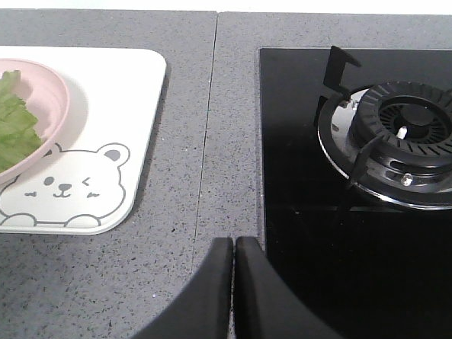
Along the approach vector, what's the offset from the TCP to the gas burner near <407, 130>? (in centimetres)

I'd say 24.7 cm.

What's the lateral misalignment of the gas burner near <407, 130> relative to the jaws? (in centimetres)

16.6 cm right or so.

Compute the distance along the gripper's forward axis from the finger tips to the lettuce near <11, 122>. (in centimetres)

Approximately 27.4 cm.

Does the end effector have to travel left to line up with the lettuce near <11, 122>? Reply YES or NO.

YES

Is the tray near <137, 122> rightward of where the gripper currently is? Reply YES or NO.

NO

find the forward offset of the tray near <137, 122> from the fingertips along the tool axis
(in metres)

The tray near <137, 122> is 0.306 m ahead.

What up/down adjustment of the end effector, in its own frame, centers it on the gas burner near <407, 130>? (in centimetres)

Move the gripper 2.3 cm down.

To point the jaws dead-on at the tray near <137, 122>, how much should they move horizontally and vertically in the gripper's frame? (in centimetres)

It's 10.4 cm left and 2.9 cm down in the gripper's frame.

